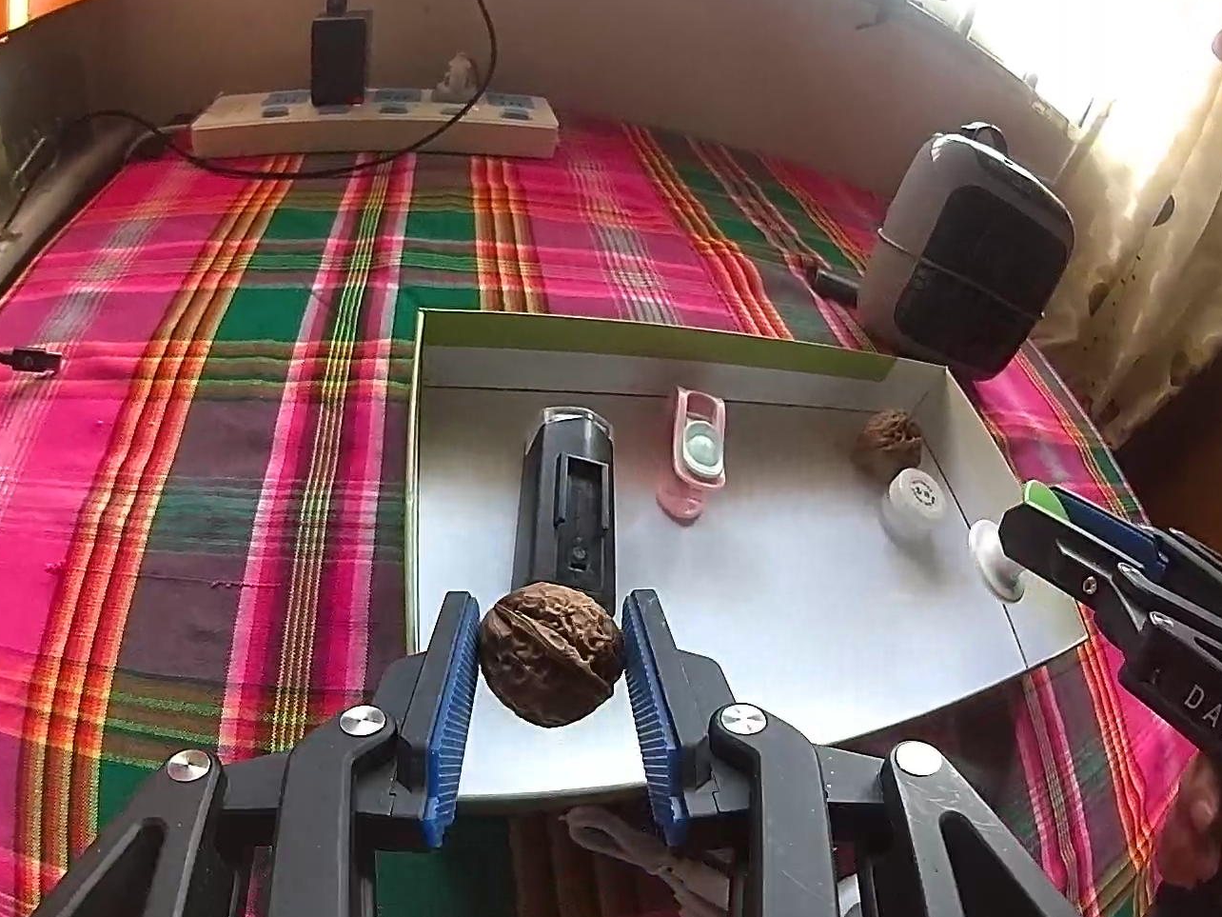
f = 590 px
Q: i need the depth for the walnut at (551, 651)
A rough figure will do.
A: 11 centimeters
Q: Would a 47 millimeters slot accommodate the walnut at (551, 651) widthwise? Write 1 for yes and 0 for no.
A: 1
